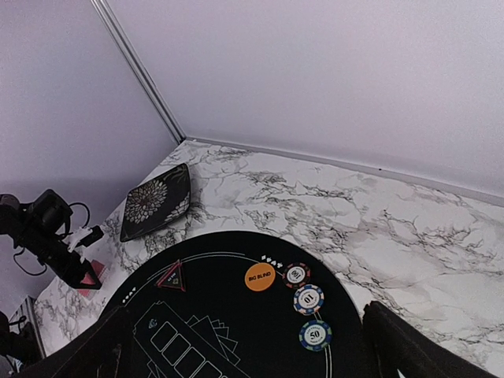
TCP lateral offset to the black triangular marker (centimetres): 13.2 to the left
depth reading for the black triangular marker (centimetres): 45.8
distance, fingertips to the orange button (centimetres): 31.9
